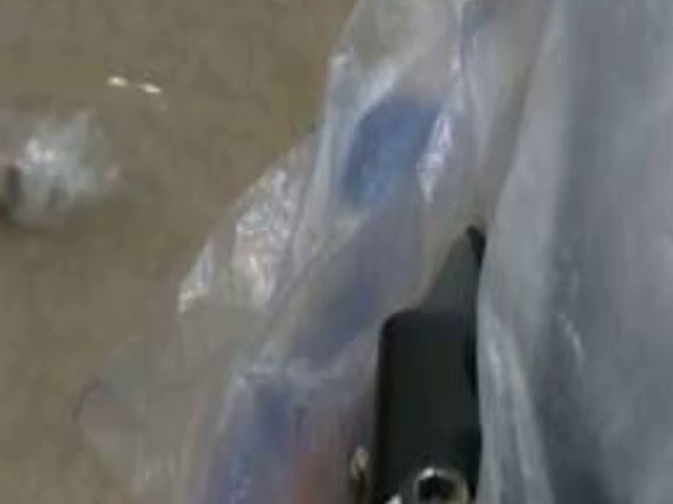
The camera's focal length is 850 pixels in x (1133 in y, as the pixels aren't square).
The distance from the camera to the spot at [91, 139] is 71.9 cm.
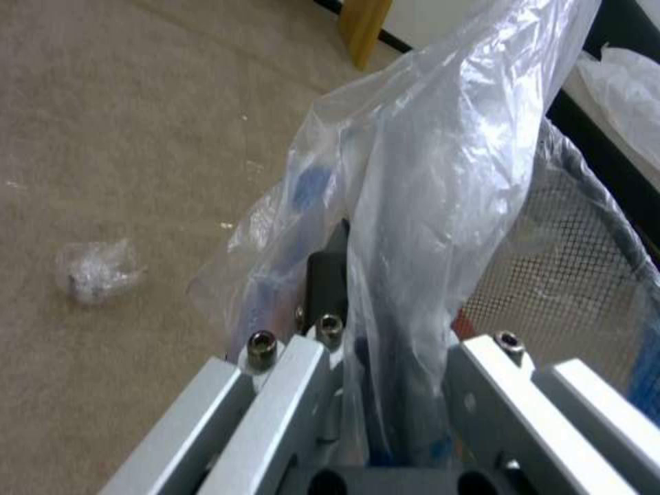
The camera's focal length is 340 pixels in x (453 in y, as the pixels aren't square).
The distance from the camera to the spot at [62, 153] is 58.5 cm.
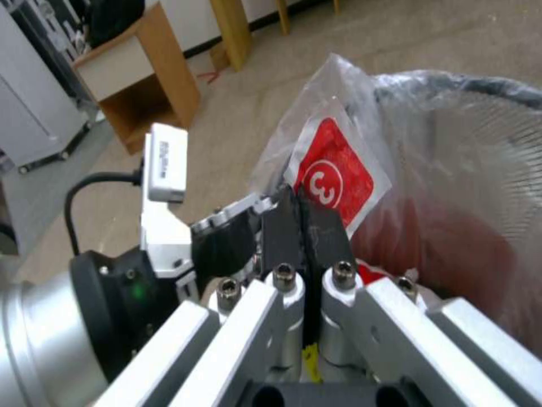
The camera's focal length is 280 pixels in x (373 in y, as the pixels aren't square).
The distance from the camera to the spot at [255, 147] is 121.9 cm.
